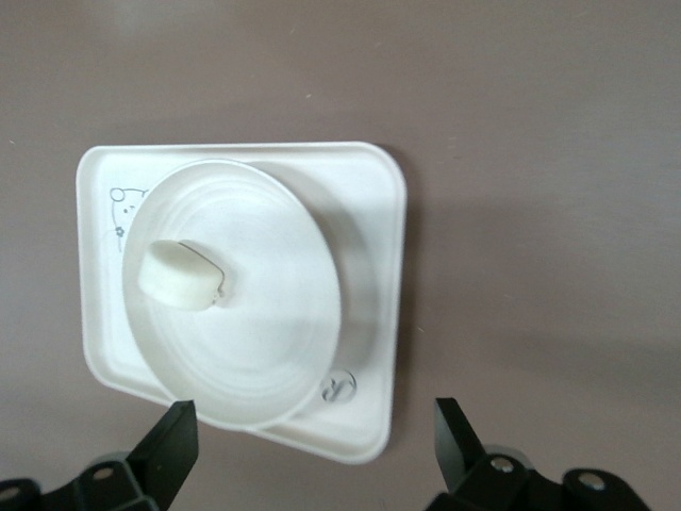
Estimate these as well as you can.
If the camera panned left, would the bun's distance from the centre of the view grow?
[1] no
[2] yes
Answer:
1
Would the NumPy slice img[:, img.shape[1] // 2:] include the bun?
[1] yes
[2] no
Answer:
2
